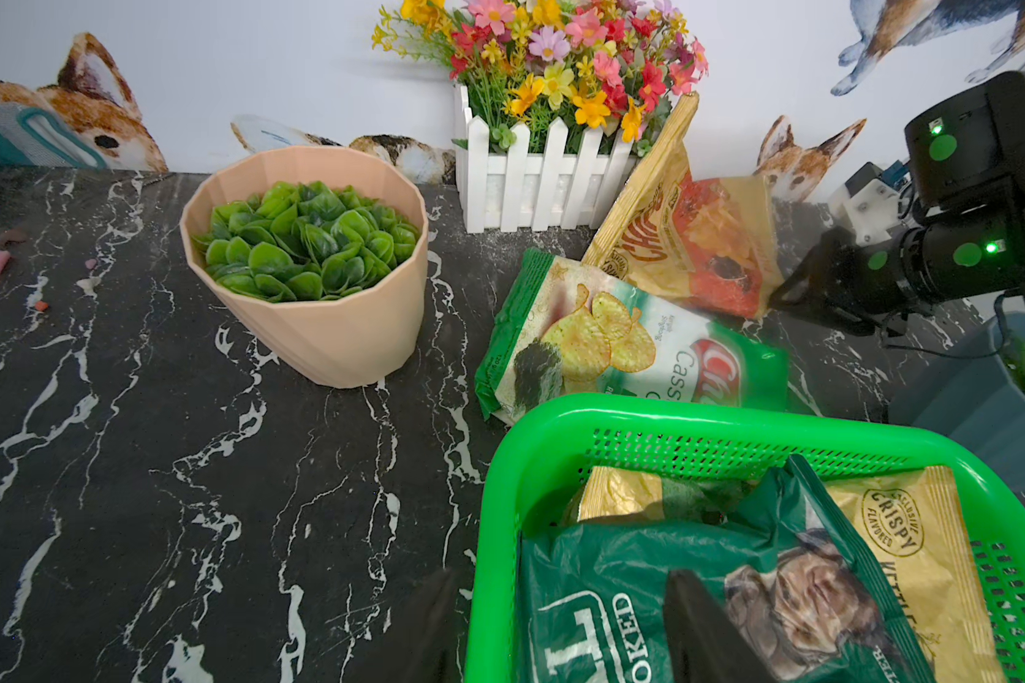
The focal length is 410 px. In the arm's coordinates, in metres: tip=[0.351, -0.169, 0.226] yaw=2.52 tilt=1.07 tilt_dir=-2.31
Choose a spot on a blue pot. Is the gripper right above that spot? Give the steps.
Blue pot: pixel (965, 399)
Going straight down, the gripper lands at: (508, 625)
Offset right in the image ~ 0.368 m
Offset up in the image ~ 0.153 m
Image right, in the arm's axes = (cos(yaw), sin(yaw)) = (cos(2.52), sin(2.52)) = (-0.813, 0.582)
Image up, in the arm's axes = (-sin(yaw), cos(yaw)) = (-0.582, -0.813)
Move = offset right * image right + offset up * image up = 0.368 * (-0.813, 0.582) + 0.153 * (-0.582, -0.813) = (-0.388, 0.090) m
New position = tip + move = (0.351, -0.169) + (-0.388, 0.090) = (-0.037, -0.079) m
Distance to move = sqrt((-0.388)**2 + 0.090**2) = 0.398 m
Lined up (within 0.02 m)? 0.398 >= 0.02, so no
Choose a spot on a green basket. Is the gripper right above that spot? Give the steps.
Green basket: pixel (679, 440)
Going straight down, the gripper lands at: (508, 625)
Offset right in the image ~ 0.106 m
Offset up in the image ~ 0.101 m
Image right, in the arm's axes = (cos(yaw), sin(yaw)) = (cos(2.52), sin(2.52)) = (-0.813, 0.582)
Image up, in the arm's axes = (-sin(yaw), cos(yaw)) = (-0.582, -0.813)
Move = offset right * image right + offset up * image up = 0.106 * (-0.813, 0.582) + 0.101 * (-0.582, -0.813) = (-0.145, -0.020) m
New position = tip + move = (0.351, -0.169) + (-0.145, -0.020) = (0.206, -0.189) m
Distance to move = sqrt((-0.145)**2 + (-0.020)**2) = 0.146 m
Lined up (within 0.02 m)? 0.146 >= 0.02, so no
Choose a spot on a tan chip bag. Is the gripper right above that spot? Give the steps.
Tan chip bag: pixel (904, 514)
Going straight down, the gripper lands at: (508, 625)
Offset right in the image ~ 0.271 m
Offset up in the image ~ 0.064 m
Image right, in the arm's axes = (cos(yaw), sin(yaw)) = (cos(2.52), sin(2.52)) = (-0.813, 0.582)
Image up, in the arm's axes = (-sin(yaw), cos(yaw)) = (-0.582, -0.813)
Move = offset right * image right + offset up * image up = 0.271 * (-0.813, 0.582) + 0.064 * (-0.582, -0.813) = (-0.258, 0.106) m
New position = tip + move = (0.351, -0.169) + (-0.258, 0.106) = (0.093, -0.063) m
Distance to move = sqrt((-0.258)**2 + 0.106**2) = 0.279 m
Lined up (within 0.02 m)? 0.279 >= 0.02, so no
